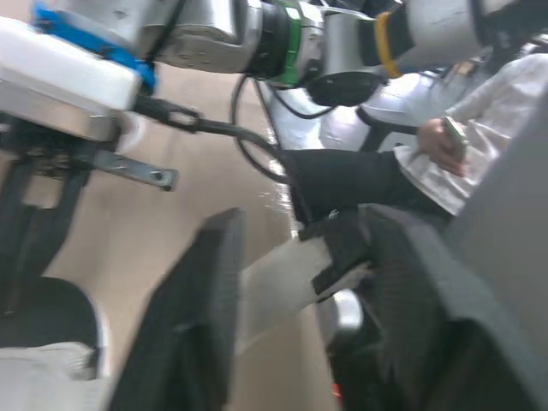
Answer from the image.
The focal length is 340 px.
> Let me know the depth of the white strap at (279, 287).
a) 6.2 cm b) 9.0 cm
b
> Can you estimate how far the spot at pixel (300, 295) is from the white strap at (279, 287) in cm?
0.6 cm
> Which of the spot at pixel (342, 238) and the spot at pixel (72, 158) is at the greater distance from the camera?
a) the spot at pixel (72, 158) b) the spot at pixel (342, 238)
a
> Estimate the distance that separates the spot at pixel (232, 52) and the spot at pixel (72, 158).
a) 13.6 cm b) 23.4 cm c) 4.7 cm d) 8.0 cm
a
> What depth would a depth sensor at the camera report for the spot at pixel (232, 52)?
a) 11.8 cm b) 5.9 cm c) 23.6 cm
c
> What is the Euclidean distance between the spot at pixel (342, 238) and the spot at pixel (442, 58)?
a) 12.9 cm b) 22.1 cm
b
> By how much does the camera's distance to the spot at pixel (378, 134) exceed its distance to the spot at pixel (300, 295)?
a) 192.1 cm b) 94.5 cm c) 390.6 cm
b
